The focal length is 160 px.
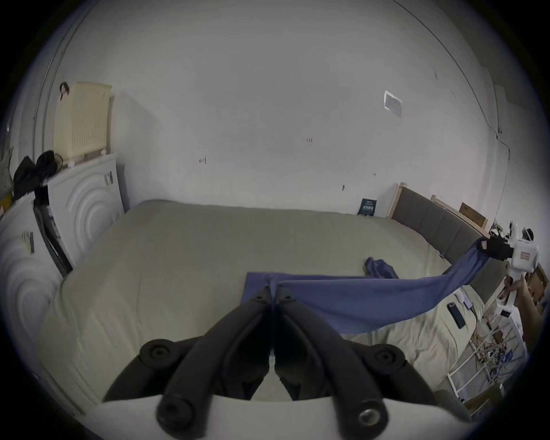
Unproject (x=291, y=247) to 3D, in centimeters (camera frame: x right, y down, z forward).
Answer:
(6.9, 11.3, 68.1)

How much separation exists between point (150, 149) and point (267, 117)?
770mm

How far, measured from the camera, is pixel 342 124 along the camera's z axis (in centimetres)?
90.2

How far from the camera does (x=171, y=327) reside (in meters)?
0.29

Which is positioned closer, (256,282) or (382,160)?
(256,282)

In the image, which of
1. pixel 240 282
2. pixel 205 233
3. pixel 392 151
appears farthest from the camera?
pixel 392 151

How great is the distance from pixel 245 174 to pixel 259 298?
0.95 meters

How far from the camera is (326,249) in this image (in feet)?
2.30

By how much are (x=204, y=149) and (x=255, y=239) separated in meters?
0.63

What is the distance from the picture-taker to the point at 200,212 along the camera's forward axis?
0.84m

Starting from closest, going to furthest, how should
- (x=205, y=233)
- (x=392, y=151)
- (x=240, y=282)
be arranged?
(x=240, y=282) < (x=205, y=233) < (x=392, y=151)

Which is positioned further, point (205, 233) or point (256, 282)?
point (205, 233)

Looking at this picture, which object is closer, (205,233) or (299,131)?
(205,233)

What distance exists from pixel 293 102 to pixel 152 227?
102.3 centimetres

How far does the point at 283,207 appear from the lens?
3.670 ft

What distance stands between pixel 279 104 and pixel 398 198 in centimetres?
123.0

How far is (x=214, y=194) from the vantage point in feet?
3.26

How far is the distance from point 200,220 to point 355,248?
0.79 m

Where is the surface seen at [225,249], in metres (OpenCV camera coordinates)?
(-0.193, 0.109, 0.601)

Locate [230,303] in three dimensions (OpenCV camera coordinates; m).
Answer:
(-0.121, 0.226, 0.394)

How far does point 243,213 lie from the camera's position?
90.5cm

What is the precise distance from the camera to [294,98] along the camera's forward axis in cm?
78.8

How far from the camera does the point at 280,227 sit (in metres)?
0.82
